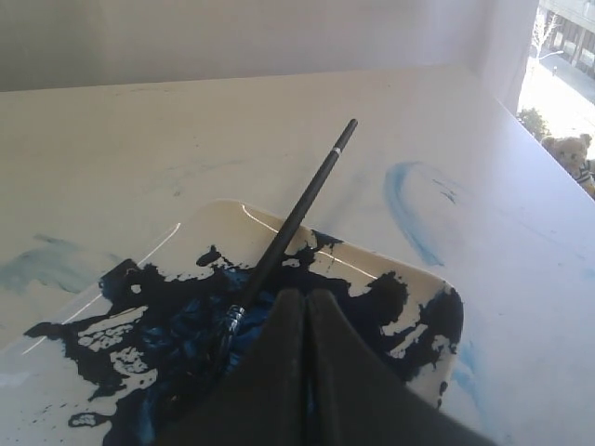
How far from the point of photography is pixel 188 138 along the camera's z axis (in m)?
0.549

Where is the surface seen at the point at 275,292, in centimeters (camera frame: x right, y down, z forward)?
(-1.5, 6.5, 33.2)

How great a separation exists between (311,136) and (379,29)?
0.297m

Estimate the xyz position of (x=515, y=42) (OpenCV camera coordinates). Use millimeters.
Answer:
(354, -261, 748)

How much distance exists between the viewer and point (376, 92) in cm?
63.6

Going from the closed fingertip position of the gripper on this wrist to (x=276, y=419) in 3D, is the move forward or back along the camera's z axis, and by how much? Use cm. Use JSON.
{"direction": "back", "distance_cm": 5.4}

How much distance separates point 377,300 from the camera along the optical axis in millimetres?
318

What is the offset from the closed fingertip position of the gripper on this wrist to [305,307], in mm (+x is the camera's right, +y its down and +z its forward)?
(1, -9, -10)

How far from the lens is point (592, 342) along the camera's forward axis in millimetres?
292

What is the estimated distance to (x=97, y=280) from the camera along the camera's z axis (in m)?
0.348

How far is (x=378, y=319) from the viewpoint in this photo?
12.07 inches

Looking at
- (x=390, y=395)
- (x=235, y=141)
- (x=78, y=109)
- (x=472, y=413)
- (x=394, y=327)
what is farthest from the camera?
(x=78, y=109)

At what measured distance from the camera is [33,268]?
0.376m

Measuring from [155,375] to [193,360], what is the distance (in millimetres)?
24

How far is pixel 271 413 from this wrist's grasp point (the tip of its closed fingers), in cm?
5.2

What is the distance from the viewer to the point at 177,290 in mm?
339

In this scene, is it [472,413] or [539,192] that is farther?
[539,192]

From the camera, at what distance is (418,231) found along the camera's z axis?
1.276ft

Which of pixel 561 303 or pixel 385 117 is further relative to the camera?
pixel 385 117

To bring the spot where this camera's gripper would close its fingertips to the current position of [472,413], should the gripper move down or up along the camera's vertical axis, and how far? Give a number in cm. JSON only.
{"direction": "down", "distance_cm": 8.4}

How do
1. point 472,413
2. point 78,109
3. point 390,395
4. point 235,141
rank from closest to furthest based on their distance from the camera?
point 390,395 < point 472,413 < point 235,141 < point 78,109

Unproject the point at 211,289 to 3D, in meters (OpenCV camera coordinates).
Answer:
(-0.063, 0.064, 0.338)

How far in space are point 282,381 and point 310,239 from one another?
28.6cm

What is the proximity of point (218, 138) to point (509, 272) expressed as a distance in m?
0.348

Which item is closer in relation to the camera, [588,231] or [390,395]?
[390,395]

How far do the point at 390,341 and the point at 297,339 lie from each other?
21.6 cm

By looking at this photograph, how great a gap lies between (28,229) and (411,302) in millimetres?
341
